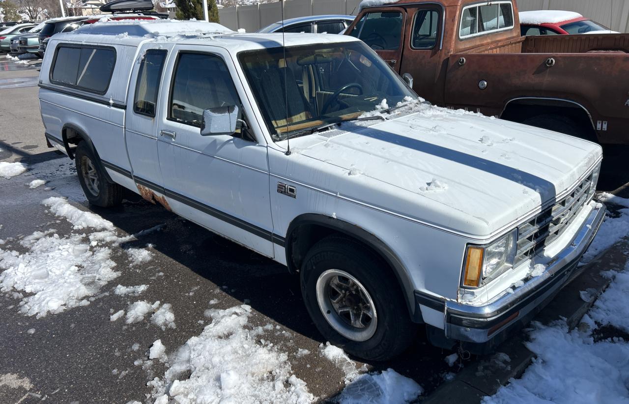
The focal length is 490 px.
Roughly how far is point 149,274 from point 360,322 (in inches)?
84.9

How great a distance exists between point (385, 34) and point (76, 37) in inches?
151

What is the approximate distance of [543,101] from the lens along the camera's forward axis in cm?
519

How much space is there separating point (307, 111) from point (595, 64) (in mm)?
3061

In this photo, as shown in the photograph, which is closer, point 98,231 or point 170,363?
point 170,363

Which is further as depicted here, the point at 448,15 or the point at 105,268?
the point at 448,15

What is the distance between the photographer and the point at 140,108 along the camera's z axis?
14.4ft

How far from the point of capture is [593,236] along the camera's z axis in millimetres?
3375

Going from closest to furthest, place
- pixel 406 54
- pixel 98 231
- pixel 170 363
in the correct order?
pixel 170 363, pixel 98 231, pixel 406 54

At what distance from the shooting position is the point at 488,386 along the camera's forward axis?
110 inches

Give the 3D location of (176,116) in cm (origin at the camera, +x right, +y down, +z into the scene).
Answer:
(-113, -70, 402)

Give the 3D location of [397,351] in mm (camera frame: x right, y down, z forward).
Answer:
(500, 904, 2973)

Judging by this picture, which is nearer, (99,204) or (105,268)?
(105,268)

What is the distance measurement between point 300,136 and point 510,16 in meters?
5.07

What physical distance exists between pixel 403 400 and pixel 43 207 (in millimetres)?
5060

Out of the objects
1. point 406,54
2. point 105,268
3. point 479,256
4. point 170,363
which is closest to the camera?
point 479,256

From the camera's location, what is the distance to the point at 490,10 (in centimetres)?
661

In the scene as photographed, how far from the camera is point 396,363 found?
10.3 ft

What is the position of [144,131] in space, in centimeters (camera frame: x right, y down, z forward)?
(-149, -61, 429)

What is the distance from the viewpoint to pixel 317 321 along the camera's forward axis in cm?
336

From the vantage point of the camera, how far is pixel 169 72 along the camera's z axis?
4074mm

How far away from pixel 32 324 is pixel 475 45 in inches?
227

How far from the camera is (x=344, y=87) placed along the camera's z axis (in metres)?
3.97
